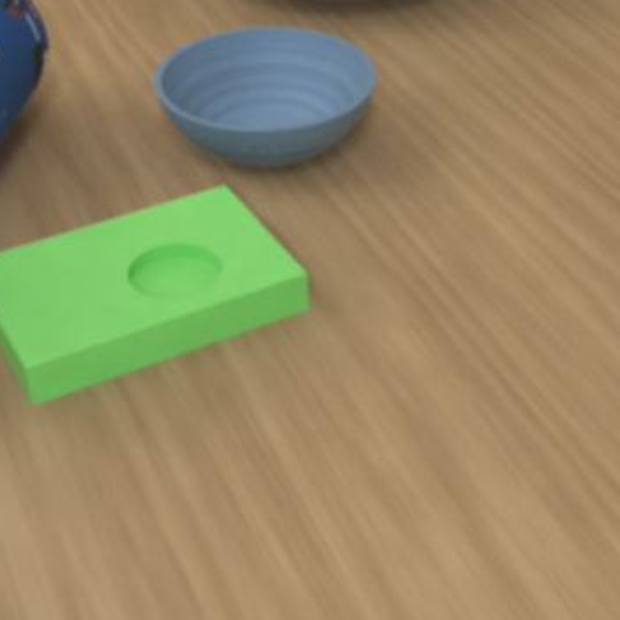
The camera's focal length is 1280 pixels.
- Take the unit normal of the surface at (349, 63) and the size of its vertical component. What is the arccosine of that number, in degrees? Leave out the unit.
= 70
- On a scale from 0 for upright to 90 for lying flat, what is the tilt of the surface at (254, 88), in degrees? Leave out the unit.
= 47
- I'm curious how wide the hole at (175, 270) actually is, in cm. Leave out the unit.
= 3
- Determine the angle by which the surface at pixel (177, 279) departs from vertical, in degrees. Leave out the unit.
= 90
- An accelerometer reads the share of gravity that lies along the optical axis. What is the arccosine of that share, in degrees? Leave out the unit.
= 52
